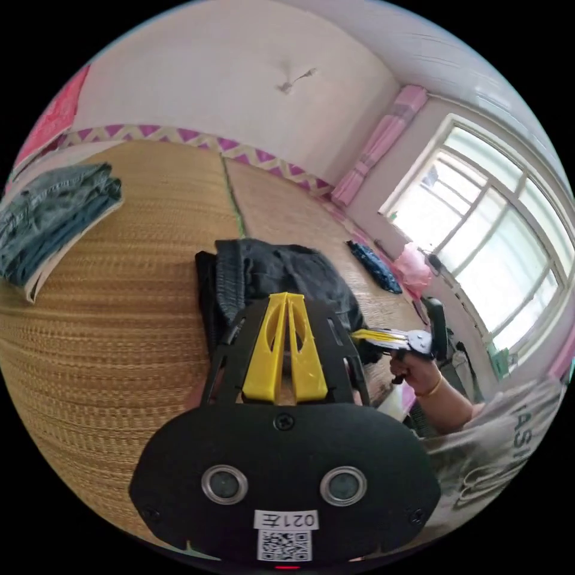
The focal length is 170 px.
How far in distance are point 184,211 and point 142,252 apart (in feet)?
0.89

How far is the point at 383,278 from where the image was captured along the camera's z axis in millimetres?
1046

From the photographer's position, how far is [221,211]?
0.63 metres

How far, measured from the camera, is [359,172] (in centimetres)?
207.4

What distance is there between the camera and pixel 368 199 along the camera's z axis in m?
2.19

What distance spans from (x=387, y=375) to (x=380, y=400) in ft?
0.38

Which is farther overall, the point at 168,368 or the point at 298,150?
the point at 298,150

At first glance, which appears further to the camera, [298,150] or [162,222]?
[298,150]

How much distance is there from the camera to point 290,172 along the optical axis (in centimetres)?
218.4

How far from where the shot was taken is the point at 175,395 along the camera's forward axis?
0.20 m

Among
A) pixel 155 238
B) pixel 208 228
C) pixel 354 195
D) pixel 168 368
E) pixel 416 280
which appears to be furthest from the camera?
pixel 354 195

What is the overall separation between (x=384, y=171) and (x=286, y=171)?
4.844 feet

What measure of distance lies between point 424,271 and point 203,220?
1.99 metres

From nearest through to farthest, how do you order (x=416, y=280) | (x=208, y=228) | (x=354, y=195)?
1. (x=208, y=228)
2. (x=416, y=280)
3. (x=354, y=195)

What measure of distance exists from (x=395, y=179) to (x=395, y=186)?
0.11 metres

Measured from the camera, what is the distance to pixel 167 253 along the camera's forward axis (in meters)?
0.36

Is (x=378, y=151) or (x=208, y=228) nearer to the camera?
(x=208, y=228)

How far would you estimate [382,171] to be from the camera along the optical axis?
1914mm

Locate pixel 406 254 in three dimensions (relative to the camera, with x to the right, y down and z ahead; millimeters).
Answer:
(1257, -420, 1538)

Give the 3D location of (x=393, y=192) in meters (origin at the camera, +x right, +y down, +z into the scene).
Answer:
(1.459, -1.414, 1.864)

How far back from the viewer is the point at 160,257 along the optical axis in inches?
13.38

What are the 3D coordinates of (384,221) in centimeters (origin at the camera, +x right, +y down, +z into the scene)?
(135.2, -101.7, 207.0)

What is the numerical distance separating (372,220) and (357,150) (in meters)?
1.29
